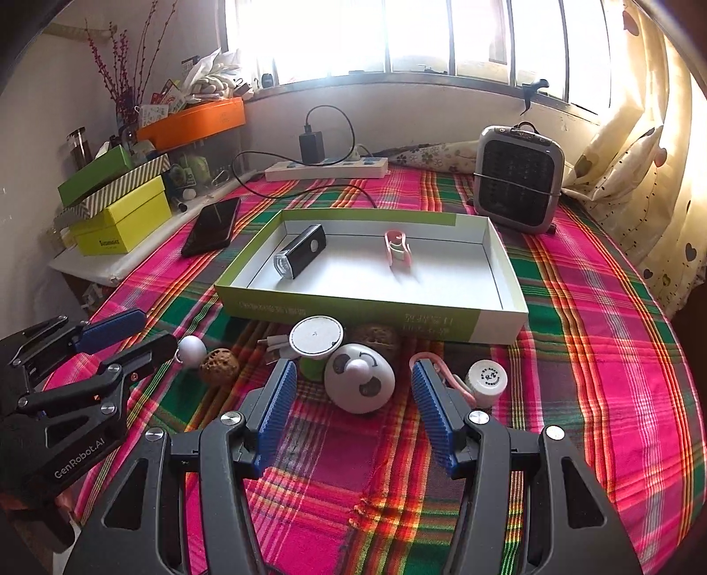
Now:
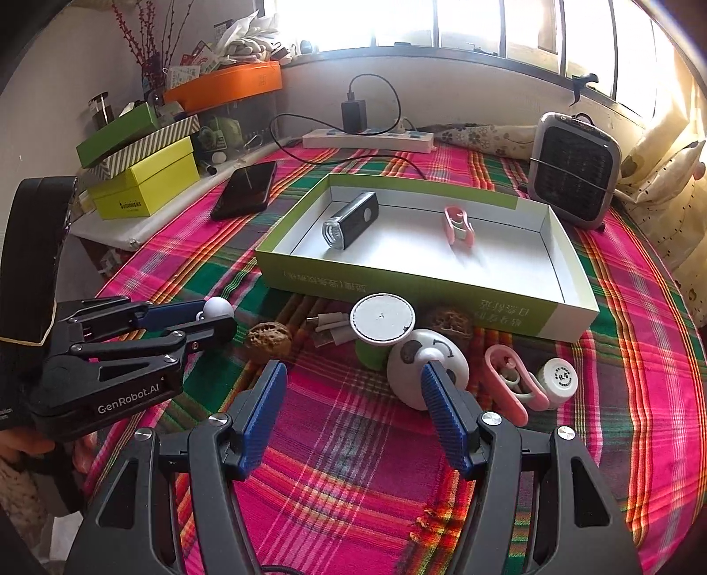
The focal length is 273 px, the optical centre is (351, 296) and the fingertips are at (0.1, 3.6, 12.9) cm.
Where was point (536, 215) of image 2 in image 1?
[477, 228]
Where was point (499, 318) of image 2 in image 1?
[427, 329]
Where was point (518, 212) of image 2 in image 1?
[459, 228]
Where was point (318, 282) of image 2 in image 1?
[267, 310]
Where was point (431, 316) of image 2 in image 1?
[359, 332]
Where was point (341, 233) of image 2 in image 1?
[289, 265]
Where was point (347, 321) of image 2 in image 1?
[289, 340]
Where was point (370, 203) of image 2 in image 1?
[316, 235]
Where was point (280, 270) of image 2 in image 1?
[237, 302]
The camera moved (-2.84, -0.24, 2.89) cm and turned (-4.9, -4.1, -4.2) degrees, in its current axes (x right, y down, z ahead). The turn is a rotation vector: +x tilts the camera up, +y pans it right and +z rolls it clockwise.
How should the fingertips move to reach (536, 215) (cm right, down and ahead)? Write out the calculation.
Same point in image 1: (477, 228)
Lens distortion: too large to triangulate
Depth ≈ 22.4 cm
Right of the camera ≈ 19.0 cm
Down from the camera ≈ -8.3 cm
Offset = (right, down, depth) − fingertips = (19.0, -8.3, 22.4) − (0.1, 3.6, 12.9) = (18.9, -11.9, 9.5) cm
Would closing now pinch that exact spot? no
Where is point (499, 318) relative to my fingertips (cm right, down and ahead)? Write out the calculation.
Same point in image 1: (427, 329)
Lens distortion: too large to triangulate
Depth ≈ 15.3 cm
Right of the camera ≈ 9.4 cm
Down from the camera ≈ 1.4 cm
Offset = (right, down, depth) − fingertips = (9.4, 1.4, 15.3) − (0.1, 3.6, 12.9) = (9.3, -2.2, 2.4) cm
Would closing now pinch that exact spot? no
